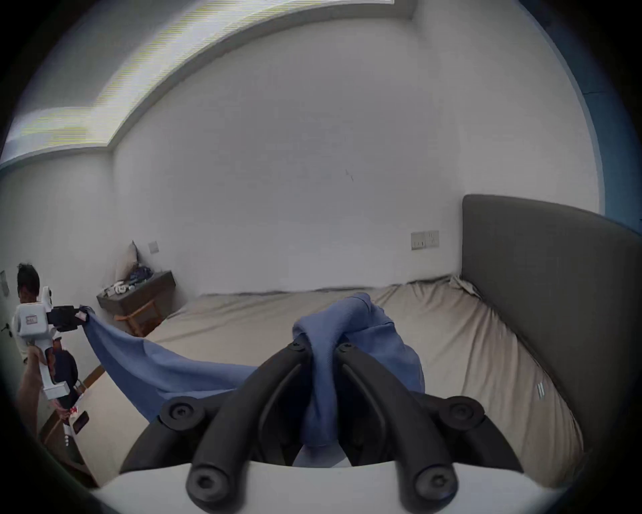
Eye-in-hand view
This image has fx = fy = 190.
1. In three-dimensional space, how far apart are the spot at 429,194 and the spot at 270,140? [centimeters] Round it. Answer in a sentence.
The real-world distance between the spot at 429,194 and the spot at 270,140 is approximately 95 cm.
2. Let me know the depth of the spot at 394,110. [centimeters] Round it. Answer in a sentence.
The spot at 394,110 has a depth from the camera of 79 cm.
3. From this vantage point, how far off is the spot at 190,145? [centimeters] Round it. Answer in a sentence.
The spot at 190,145 sits 101 cm from the camera.
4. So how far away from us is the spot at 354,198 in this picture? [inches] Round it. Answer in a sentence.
Seen from the camera, the spot at 354,198 lies at a depth of 39 in.
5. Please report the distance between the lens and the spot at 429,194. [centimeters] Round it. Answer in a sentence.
The range from the camera to the spot at 429,194 is 92 cm.
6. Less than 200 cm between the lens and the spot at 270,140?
Yep.
